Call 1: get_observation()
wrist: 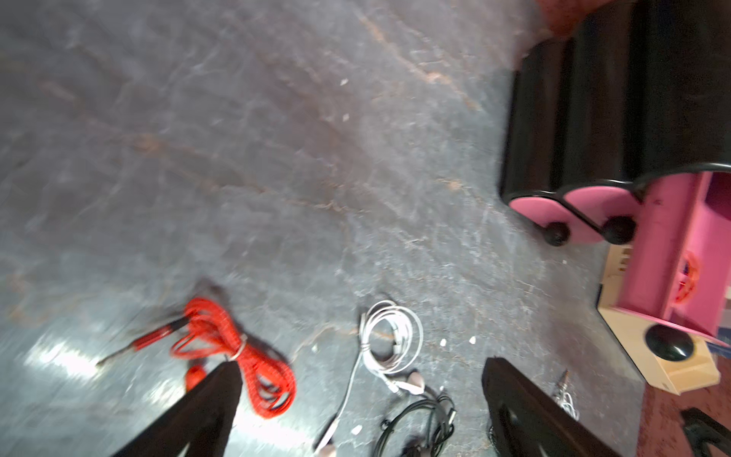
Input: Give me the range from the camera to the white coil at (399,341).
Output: 23.8 centimetres.
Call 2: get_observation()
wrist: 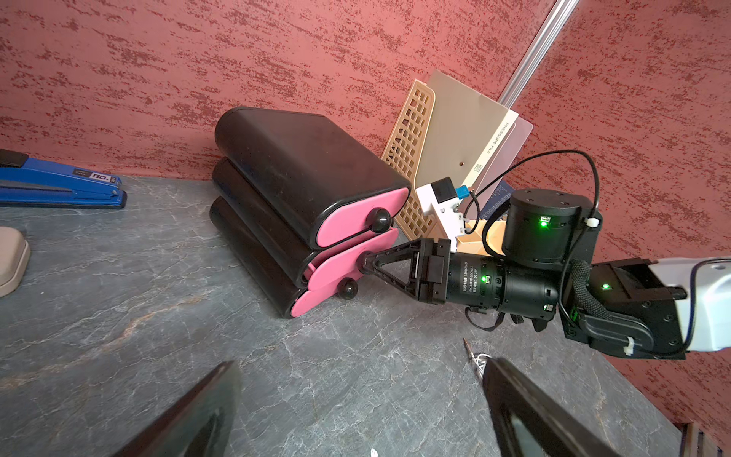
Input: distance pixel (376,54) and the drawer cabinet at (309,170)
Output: 37.5 centimetres.
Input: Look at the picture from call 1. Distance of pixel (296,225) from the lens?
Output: 20.1 centimetres.
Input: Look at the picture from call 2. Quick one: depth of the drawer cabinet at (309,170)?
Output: 27.3 centimetres.
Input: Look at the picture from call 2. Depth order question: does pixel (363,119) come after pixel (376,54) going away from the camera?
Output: Yes.
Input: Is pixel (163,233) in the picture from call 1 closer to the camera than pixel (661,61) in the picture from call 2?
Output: Yes.
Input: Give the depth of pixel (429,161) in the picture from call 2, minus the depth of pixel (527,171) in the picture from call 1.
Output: 27.2 centimetres.
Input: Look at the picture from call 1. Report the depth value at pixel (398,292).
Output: 24.7 centimetres.
